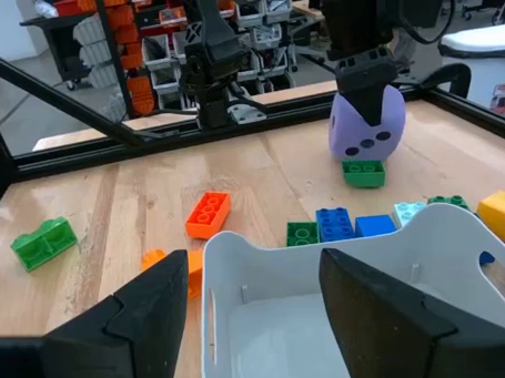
Would the gripper have to move left or right to meet the green brick located at <37, 245>?
Answer:
Left
What about the blue brick located at <333, 217>, within 110 mm of the jaw tips? Write 1 for yes and 0 for no.
Answer:
0
